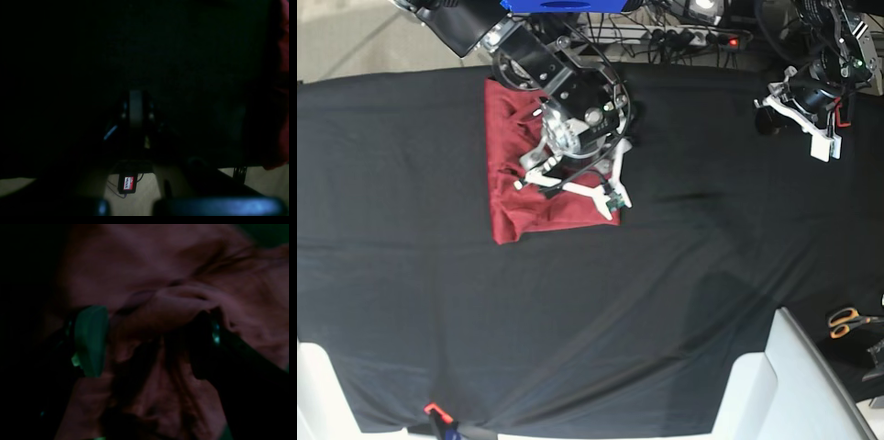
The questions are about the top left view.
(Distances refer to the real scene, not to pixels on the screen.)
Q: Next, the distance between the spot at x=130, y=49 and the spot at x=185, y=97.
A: 8.1 cm
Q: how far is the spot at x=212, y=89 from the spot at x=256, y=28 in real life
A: 10.2 cm
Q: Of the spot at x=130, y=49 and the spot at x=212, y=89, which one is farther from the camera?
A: the spot at x=212, y=89
